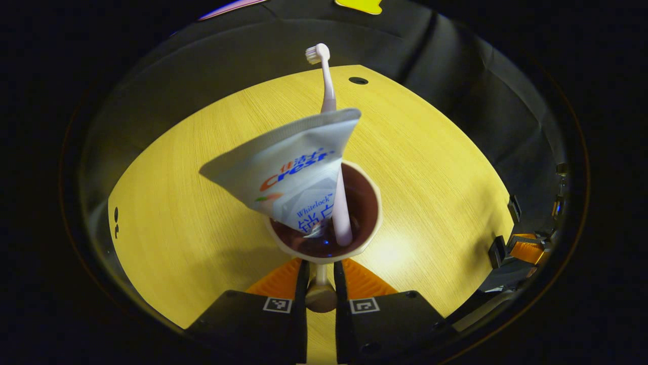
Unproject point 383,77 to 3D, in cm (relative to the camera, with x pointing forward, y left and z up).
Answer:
(39.6, -20.4, 41.0)

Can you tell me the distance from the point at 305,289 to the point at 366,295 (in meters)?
0.041

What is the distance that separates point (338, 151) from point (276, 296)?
9.6 cm

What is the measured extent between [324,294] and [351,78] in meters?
0.527

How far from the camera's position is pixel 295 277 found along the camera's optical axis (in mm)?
100

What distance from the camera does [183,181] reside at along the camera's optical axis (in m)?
0.216

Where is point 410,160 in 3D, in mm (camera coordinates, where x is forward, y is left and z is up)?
(252, -155, 50)

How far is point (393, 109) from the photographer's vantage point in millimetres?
317

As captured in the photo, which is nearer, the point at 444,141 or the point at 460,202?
the point at 460,202

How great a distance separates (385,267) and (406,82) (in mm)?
731

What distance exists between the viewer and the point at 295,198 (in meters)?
0.068

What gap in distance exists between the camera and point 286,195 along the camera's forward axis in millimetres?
64

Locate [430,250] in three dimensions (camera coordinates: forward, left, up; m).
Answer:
(0.179, -0.155, -0.105)

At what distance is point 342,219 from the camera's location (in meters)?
0.103

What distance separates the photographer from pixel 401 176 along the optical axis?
0.236m

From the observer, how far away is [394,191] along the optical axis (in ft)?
0.733

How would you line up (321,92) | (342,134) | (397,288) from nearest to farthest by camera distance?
(342,134) < (397,288) < (321,92)

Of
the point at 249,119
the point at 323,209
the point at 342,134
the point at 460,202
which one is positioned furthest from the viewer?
the point at 249,119

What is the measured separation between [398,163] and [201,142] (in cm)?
37.7

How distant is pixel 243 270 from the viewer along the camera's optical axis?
16.6cm

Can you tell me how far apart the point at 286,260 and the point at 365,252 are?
0.321 feet

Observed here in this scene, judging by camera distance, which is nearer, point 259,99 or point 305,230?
point 305,230

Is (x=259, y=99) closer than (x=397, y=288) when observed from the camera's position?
No
